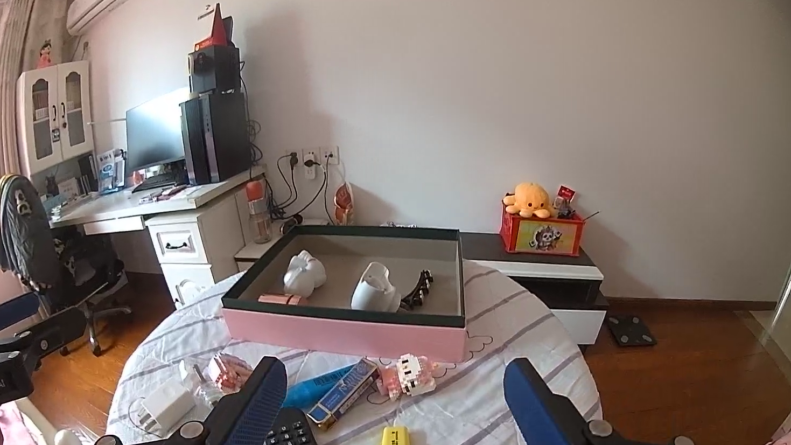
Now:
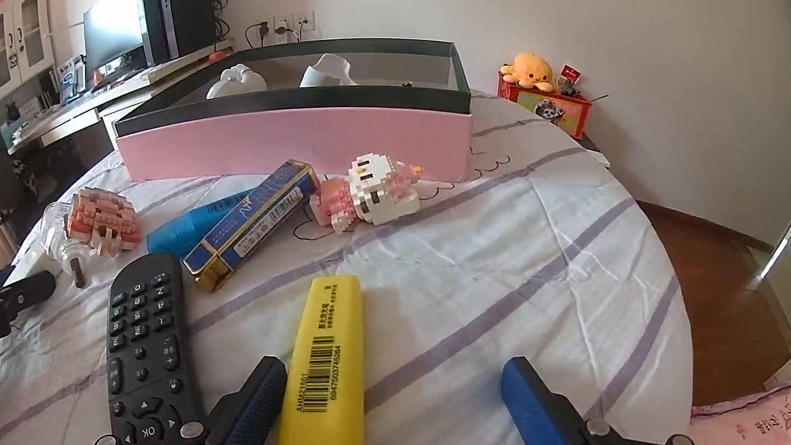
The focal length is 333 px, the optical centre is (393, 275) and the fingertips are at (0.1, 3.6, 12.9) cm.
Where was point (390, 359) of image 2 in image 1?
out of view
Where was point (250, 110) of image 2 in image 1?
[327, 317]
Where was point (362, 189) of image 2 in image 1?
[405, 380]
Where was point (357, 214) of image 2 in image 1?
[402, 390]
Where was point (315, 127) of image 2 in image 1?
[372, 332]
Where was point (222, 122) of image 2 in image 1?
[307, 321]
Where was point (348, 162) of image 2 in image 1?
[395, 356]
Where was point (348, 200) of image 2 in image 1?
[398, 384]
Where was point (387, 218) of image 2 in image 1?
[419, 393]
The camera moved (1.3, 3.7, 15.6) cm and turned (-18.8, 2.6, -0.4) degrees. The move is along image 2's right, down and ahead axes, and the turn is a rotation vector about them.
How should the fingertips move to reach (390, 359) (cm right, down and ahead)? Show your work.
In image 1: out of view, so can't triangulate
Depth by eye ≈ 11.8 cm
Right of the camera = (x - centre x) · depth / focal length = (390 - 393) · 11.8 / 333 = -0.1 cm
Down from the camera = (y - centre y) · depth / focal length = (359 - 275) · 11.8 / 333 = 3.0 cm
From the fingertips = (right, down, depth) - fingertips = (-0.1, 3.0, 11.8) - (0.1, 3.6, 12.9) = (-0.2, -0.6, -1.1) cm
If I closed now, would that point be between the fingertips? yes
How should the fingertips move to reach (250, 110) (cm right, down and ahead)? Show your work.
In image 1: (327, 317)
Lens distortion: too large to triangulate
Depth by eye ≈ 17.8 cm
Right of the camera ≈ -9.0 cm
Down from the camera ≈ -10.5 cm
From the fingertips = (right, down, depth) - fingertips = (-9.0, -10.5, 17.8) - (0.1, 3.6, 12.9) = (-9.1, -14.1, 4.9) cm
If I closed now, would that point be between the fingertips? no
